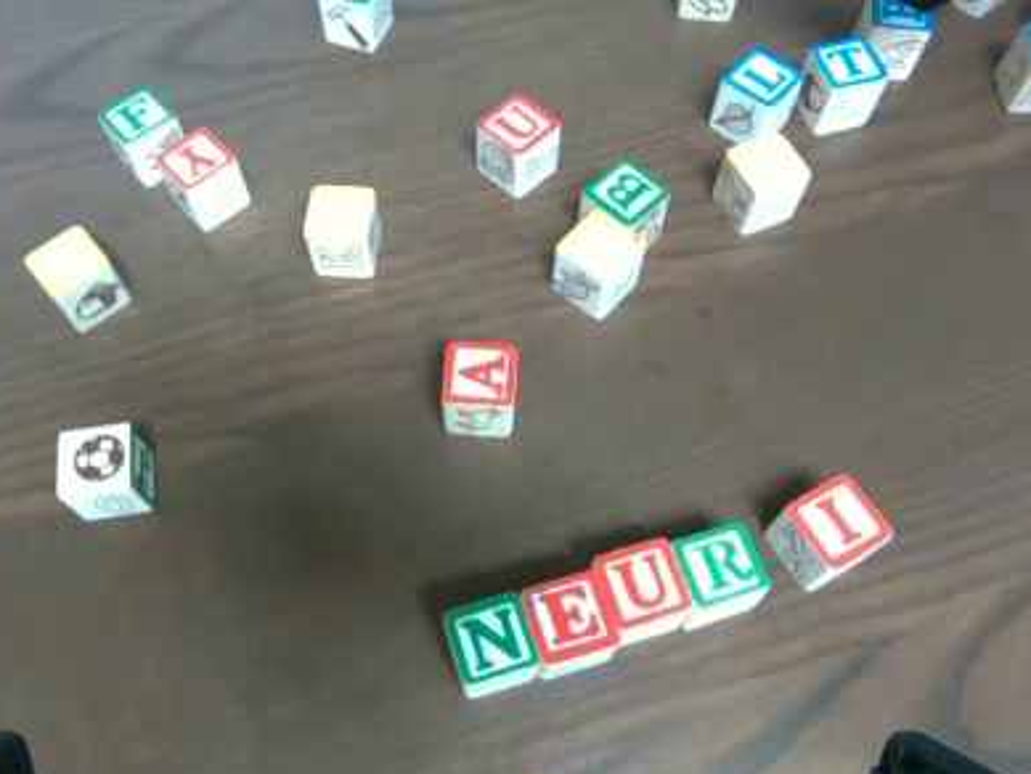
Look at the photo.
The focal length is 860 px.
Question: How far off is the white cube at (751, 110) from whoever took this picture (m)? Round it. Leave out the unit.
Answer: 0.42

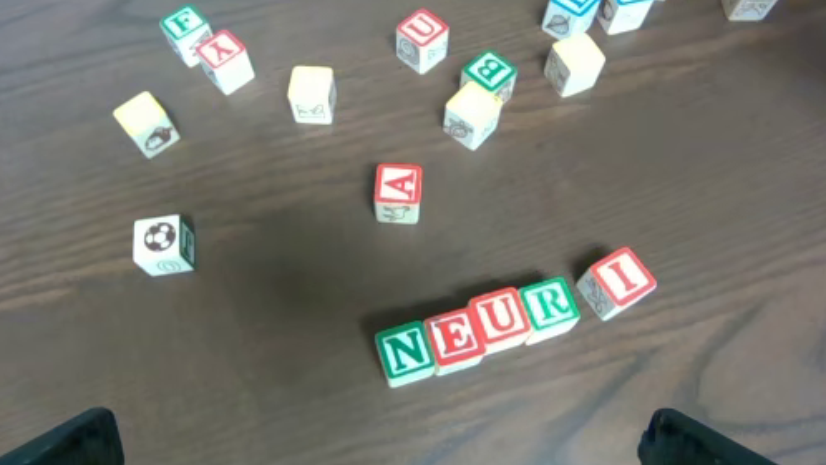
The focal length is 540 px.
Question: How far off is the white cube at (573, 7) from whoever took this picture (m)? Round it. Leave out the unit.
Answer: 0.41

